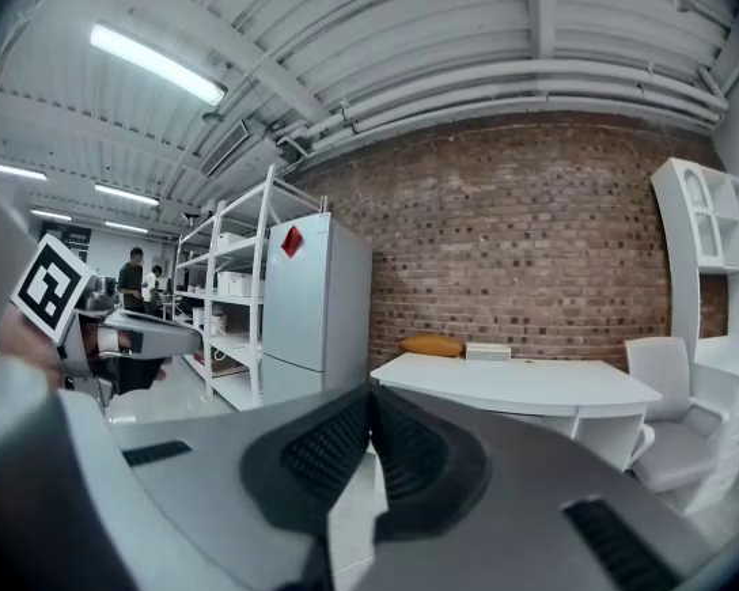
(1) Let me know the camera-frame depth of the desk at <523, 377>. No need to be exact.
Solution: Estimated at 31in.
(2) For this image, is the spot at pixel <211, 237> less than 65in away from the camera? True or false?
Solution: false
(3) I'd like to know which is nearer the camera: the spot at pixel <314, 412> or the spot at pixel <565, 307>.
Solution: Should be the spot at pixel <314, 412>.
